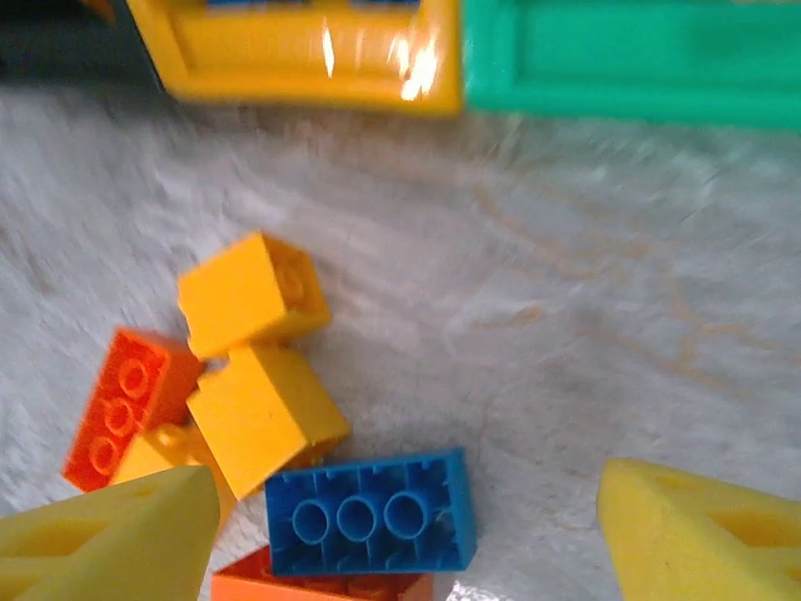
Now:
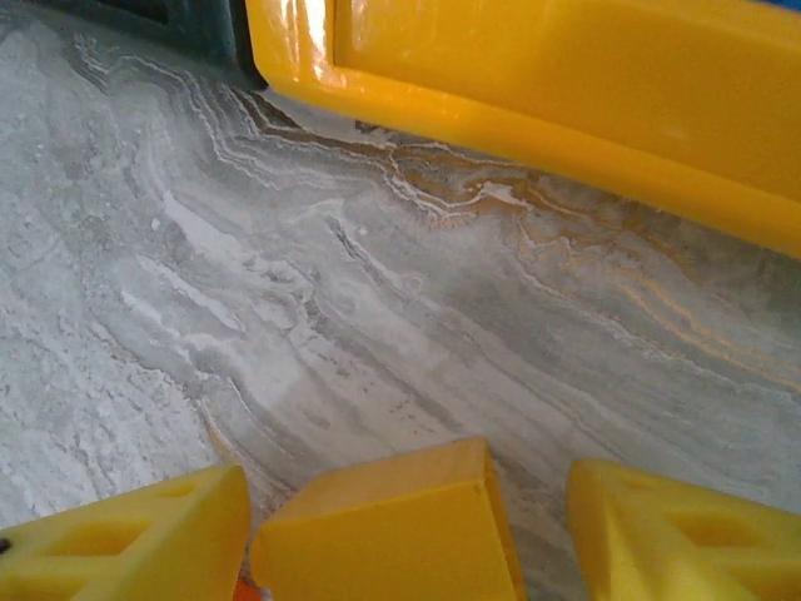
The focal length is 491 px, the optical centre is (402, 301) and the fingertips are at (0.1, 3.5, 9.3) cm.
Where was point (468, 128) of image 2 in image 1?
[249, 90]
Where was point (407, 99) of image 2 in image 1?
[225, 83]
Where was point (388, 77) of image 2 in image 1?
[216, 73]
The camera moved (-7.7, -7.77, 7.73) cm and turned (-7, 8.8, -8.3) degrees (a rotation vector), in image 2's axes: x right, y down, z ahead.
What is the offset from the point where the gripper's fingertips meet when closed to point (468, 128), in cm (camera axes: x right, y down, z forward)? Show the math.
Match in image 1: (249, 90)
Lens distortion: small
Without the rotation = (249, 90) rotated by (7, -8.8, 8.3) degrees = (190, -30)
Parallax in x = 190 − 468 = -278 px
Pixels from centre = 190 − 402 = -212 px
Depth = (focal length × move right − pixels from centre × move ahead) / parallax = (491 × (-7.7) − (-212) × 7.73) / (-278) = (-3780.7 − (-1638.76)) / (-278) = -2141.94 / (-278) = 7.7 cm
Right of the camera = (x − centre x) × depth / focal length = (468 − 402) × 7.7 / 491 = 1.0 cm
Down from the camera = (y − centre y) × depth / focal length = (128 − 301) × 7.7 / 491 = -2.7 cm
From the fingertips = (right, down, depth) − fingertips = (1.0, -2.7, 7.7) − (0.1, 3.5, 9.3) = (0.9, -6.2, -1.6) cm
Would the fingertips close on that exact spot? no
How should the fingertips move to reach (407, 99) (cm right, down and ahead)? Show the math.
Match in image 1: (225, 83)
Lens distortion: small
Without the rotation = (225, 83) rotated by (7, -8.8, 8.3) degrees = (162, -45)
Parallax in x = 162 − 407 = -245 px
Pixels from centre = 162 − 402 = -240 px
Depth = (focal length × move right − pixels from centre × move ahead) / parallax = (491 × (-7.7) − (-240) × 7.73) / (-245) = (-3780.7 − (-1855.2)) / (-245) = -1925.5 / (-245) = 7.9 cm
Right of the camera = (x − centre x) × depth / focal length = (407 − 402) × 7.9 / 491 = 0.1 cm
Down from the camera = (y − centre y) × depth / focal length = (99 − 301) × 7.9 / 491 = -3.3 cm
From the fingertips = (right, down, depth) − fingertips = (0.1, -3.3, 7.9) − (0.1, 3.5, 9.3) = (0.0, -6.8, -1.4) cm
Would the fingertips close on that exact spot? no
